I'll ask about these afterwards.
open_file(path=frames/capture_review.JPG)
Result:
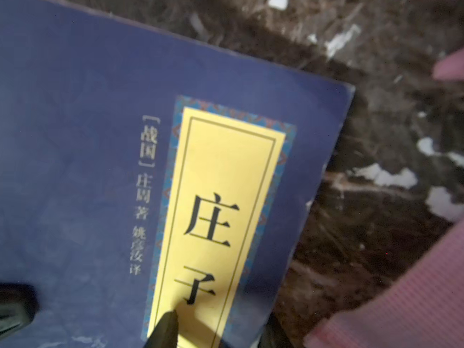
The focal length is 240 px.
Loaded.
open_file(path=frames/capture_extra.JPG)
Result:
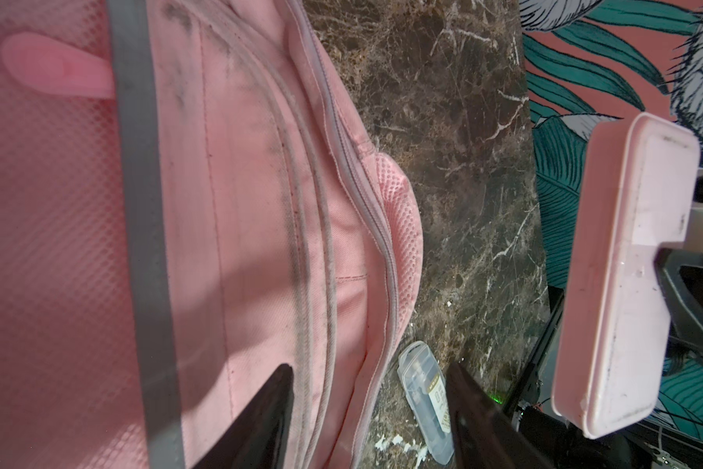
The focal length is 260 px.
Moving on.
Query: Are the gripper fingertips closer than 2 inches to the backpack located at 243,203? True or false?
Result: false
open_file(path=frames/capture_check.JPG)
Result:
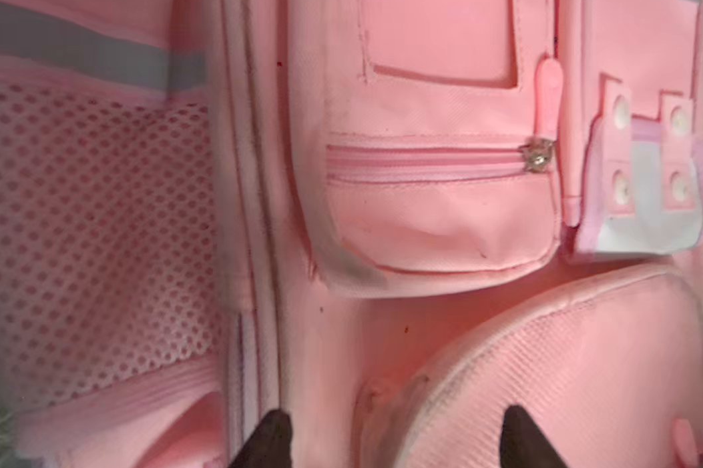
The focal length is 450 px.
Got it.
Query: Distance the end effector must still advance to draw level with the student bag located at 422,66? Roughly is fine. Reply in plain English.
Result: The approach-axis offset between the TCP and the student bag located at 422,66 is 3 inches.
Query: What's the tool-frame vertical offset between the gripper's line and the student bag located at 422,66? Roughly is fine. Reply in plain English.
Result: From the hand camera's perspective, the student bag located at 422,66 is offset from the gripper centerline by 2 inches up.
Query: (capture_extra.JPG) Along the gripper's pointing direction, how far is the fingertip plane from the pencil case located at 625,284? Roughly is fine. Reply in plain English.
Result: The forward offset of the pencil case located at 625,284 from the gripper's fingertips along the tool axis is 3 inches.
